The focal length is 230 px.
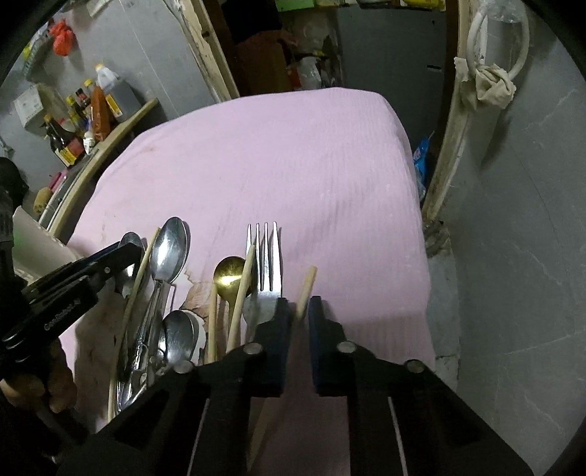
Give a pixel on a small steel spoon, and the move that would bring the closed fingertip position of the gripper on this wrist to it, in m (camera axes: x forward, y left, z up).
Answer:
(180,333), offset (-0.002, 0.077, -0.021)

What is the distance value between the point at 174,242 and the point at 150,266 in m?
0.031

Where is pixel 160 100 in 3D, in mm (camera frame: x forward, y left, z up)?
(530, 448, 488)

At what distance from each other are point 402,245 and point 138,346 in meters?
0.198

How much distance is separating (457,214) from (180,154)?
0.990 meters

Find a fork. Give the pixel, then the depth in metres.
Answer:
(266, 271), 0.140 metres

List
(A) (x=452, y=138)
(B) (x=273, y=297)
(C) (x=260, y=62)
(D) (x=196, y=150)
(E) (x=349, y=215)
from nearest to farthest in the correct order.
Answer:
1. (B) (x=273, y=297)
2. (E) (x=349, y=215)
3. (D) (x=196, y=150)
4. (A) (x=452, y=138)
5. (C) (x=260, y=62)

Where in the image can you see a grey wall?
(513, 220)

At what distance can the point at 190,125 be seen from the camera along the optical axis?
0.857 ft

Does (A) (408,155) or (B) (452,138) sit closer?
(A) (408,155)

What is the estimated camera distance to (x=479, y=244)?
0.601 m

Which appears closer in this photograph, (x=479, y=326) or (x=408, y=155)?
(x=408, y=155)

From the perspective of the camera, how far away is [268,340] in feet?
0.271

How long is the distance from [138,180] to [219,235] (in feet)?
0.582

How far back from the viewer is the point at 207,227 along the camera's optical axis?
0.553 feet

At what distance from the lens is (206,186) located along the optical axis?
0.192 meters

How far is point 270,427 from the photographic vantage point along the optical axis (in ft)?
0.304

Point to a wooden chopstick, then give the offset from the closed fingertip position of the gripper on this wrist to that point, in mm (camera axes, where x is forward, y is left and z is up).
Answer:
(307, 286), offset (1, -6, 14)

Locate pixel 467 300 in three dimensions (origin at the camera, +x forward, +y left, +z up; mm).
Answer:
(662, -663, -206)

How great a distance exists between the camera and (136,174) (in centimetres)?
23.7

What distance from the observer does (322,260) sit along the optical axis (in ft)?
0.453
